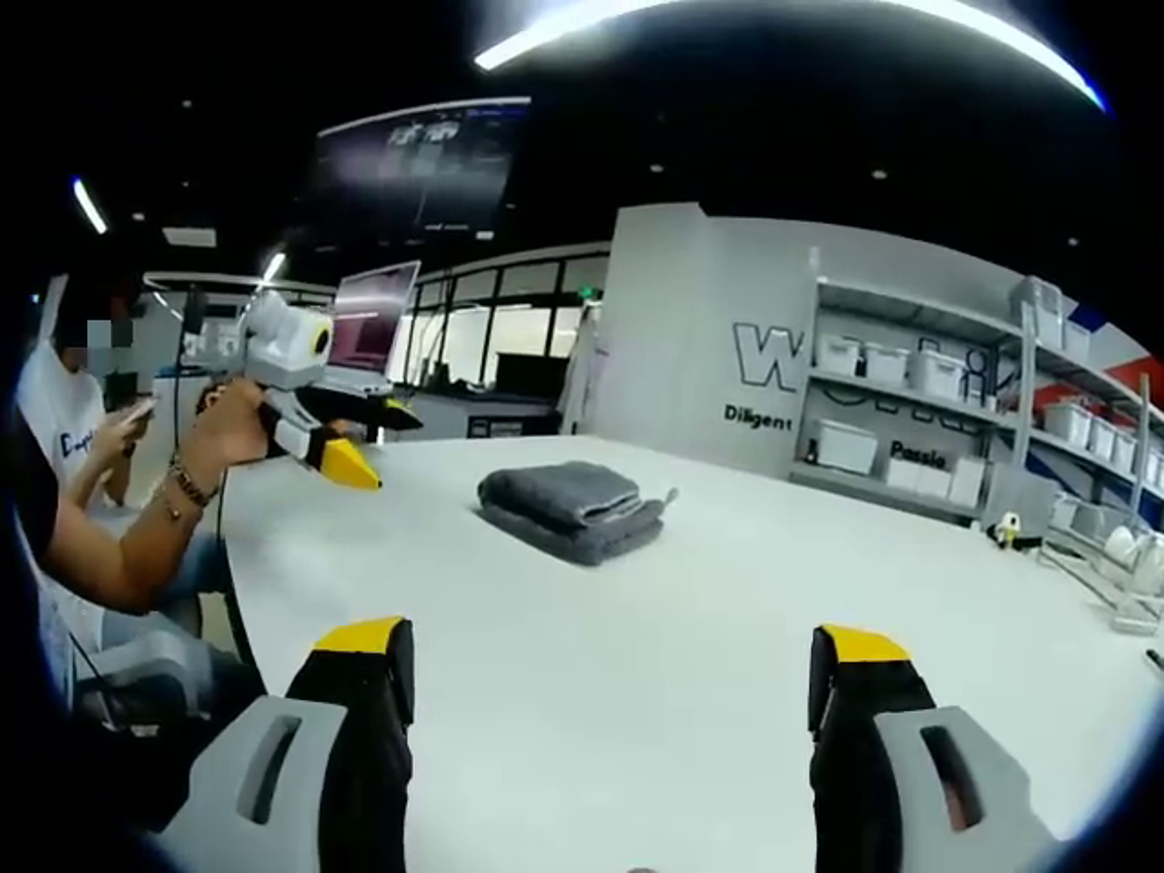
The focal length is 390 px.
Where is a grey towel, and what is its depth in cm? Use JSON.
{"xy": [571, 495], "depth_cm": 41.7}
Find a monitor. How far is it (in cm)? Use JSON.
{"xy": [373, 299], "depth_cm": 65.3}
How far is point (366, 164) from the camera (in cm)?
53.7
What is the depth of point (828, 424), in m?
2.050
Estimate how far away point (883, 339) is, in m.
2.134
